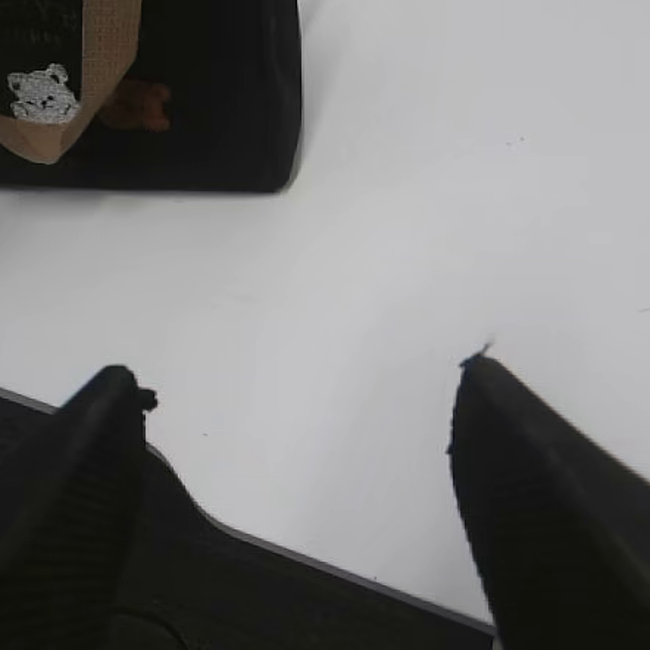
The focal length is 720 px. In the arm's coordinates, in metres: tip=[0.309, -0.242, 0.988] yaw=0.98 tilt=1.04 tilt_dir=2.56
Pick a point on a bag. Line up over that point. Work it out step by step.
Bag: pixel (190, 77)
Going straight down, the gripper lands at: (304, 634)
Error right in the picture ≈ -0.054 m
Error up in the picture ≈ 0.240 m
Picture right, in the arm's axes = (cos(yaw), sin(yaw)) = (cos(0.98), sin(0.98)) = (0.557, 0.830)
Picture up, in the arm's axes = (-sin(yaw), cos(yaw)) = (-0.830, 0.557)
Move = error right * picture right + error up * picture up = -0.054 * (0.557, 0.830) + 0.240 * (-0.830, 0.557) = (-0.229, 0.089) m
Goal = tip + move = (0.309, -0.242) + (-0.229, 0.089) = (0.080, -0.153) m
Length of the move = sqrt((-0.229)^2 + 0.089^2) = 0.246 m
Lined up already (within 0.02 m)? 0.246 >= 0.02, so no
